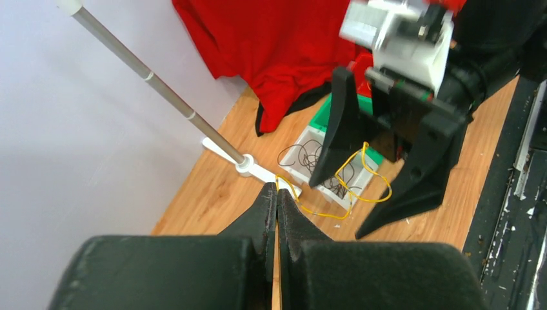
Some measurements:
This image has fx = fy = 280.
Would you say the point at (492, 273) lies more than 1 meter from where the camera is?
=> nope
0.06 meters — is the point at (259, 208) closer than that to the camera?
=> nope
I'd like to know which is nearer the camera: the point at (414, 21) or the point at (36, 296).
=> point at (414, 21)
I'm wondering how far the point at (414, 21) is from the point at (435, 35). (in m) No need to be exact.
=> 0.02
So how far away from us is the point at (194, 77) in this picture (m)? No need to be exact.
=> 0.77
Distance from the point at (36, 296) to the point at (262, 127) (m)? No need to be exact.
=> 0.65
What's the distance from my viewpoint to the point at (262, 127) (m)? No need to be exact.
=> 0.79
